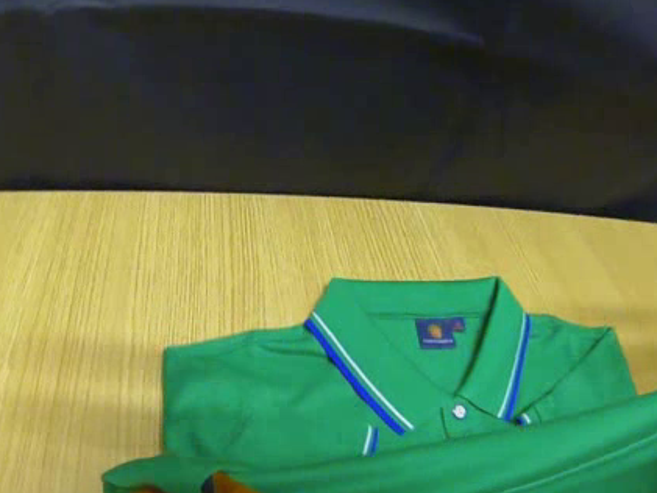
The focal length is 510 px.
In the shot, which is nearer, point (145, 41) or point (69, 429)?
point (69, 429)

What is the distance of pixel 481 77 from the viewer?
0.356 m

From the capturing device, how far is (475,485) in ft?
0.803

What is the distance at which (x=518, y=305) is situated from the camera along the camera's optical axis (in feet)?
1.210

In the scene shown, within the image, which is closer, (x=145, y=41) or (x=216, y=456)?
(x=216, y=456)

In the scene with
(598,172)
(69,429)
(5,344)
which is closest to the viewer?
(69,429)

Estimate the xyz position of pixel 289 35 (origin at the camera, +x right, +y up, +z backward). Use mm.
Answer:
(-18, 160, -307)

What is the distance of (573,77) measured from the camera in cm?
36.5

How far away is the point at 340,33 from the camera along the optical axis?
1.024 ft

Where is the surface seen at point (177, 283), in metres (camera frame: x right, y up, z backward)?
(-0.103, -0.028, -0.329)

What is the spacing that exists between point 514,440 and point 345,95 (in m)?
0.284

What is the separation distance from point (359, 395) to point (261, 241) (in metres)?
0.156

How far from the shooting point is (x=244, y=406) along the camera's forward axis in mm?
271

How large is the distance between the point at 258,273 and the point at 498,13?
0.933 ft

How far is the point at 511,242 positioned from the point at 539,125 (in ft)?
0.402

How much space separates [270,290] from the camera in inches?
13.56

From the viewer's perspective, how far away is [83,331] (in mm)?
280

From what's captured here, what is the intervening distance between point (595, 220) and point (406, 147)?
275 millimetres

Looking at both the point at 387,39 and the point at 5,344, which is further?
the point at 387,39

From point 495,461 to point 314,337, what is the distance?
0.145 meters

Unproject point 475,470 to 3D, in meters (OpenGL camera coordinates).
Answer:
(0.090, -0.137, -0.248)

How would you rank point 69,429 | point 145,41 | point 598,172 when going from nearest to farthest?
point 69,429, point 145,41, point 598,172

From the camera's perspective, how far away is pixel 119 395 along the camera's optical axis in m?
0.254
